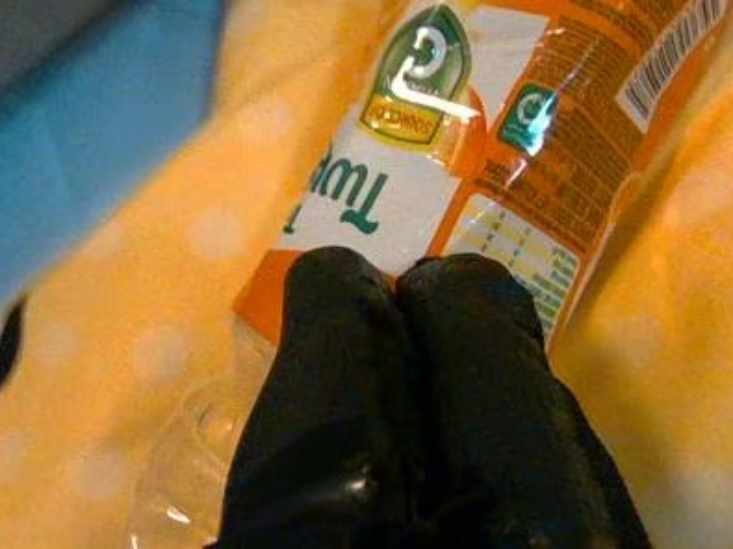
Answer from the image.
The point at (366, 362) appears at a camera distance of 7.0 cm.
Between the point at (223, 125) and the point at (626, 169), the one lying at greater depth is the point at (223, 125).
In the real scene, the point at (333, 76) and the point at (366, 362) are separated by 11.6 cm, point to point.
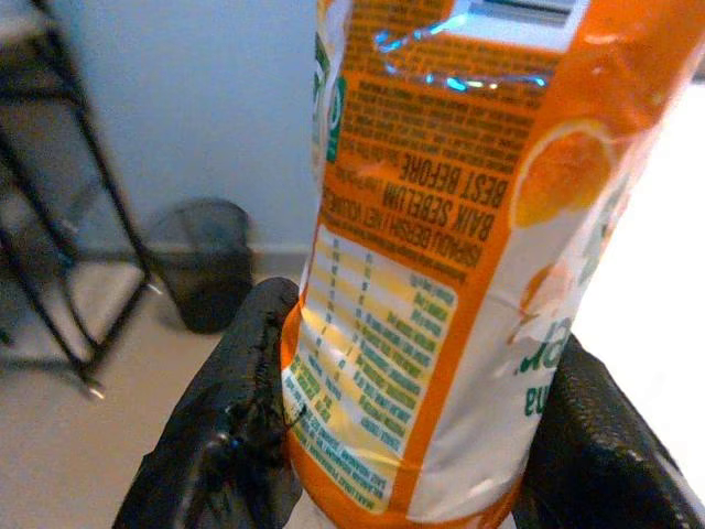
The point at (314, 322) appears at a camera distance of 6.3 cm.
Between the point at (321, 432) and the point at (679, 348), the one lying at greater depth is the point at (679, 348).
In the real scene, the point at (290, 331) and the point at (679, 348) are separated by 38.0 cm, point to point.
